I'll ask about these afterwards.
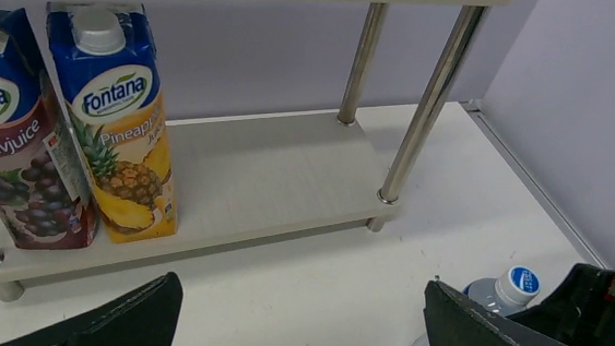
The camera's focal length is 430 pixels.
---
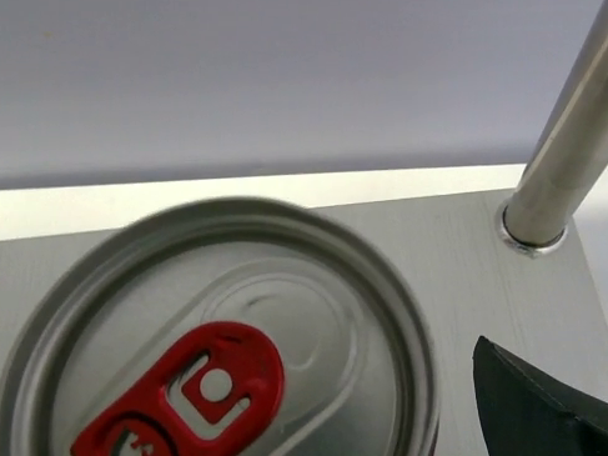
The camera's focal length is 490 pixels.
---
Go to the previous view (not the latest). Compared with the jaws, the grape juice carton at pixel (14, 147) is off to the left.
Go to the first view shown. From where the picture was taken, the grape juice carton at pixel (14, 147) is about 12.6 inches away.
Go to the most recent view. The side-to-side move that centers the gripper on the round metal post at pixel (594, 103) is 2.8 inches right.
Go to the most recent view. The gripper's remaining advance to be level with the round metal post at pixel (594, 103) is 1.7 inches.
